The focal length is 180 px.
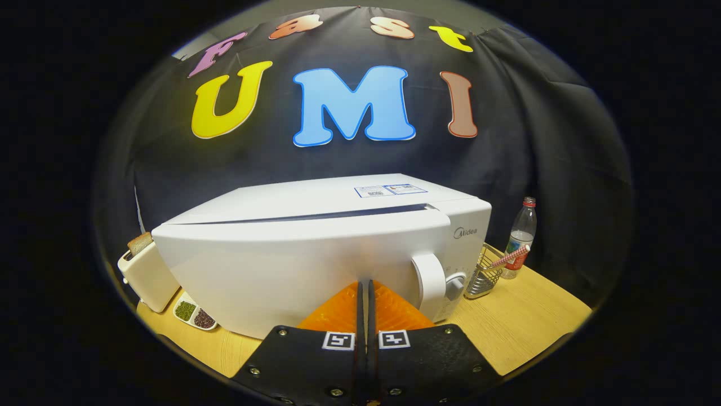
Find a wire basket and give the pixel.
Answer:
(483, 279)

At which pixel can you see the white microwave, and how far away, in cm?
[315,248], 12.4 cm

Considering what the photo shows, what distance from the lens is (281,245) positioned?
0.119 m

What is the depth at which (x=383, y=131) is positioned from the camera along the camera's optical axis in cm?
45.9

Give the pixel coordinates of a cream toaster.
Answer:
[147,276]

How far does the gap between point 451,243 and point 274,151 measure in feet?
1.584

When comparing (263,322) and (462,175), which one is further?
(462,175)

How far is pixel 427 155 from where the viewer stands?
1.619 feet

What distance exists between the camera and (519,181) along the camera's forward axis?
0.502 m

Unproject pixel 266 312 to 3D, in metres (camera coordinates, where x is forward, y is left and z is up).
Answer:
(0.142, 0.103, -0.121)

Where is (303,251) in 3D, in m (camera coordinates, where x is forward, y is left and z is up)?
(0.123, 0.044, -0.033)

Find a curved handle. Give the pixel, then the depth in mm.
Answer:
(428, 279), 129 mm

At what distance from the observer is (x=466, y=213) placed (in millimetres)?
148

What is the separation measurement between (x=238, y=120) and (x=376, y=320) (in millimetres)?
606

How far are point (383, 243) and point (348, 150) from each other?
0.397m

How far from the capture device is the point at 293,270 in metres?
0.128

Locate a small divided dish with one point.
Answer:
(194,314)

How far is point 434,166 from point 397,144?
133 millimetres

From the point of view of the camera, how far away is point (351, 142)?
45.9 centimetres

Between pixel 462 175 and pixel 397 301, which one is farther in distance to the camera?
pixel 462 175

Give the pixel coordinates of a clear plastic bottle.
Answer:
[521, 233]

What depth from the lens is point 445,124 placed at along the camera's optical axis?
470 mm

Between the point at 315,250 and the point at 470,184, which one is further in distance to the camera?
the point at 470,184
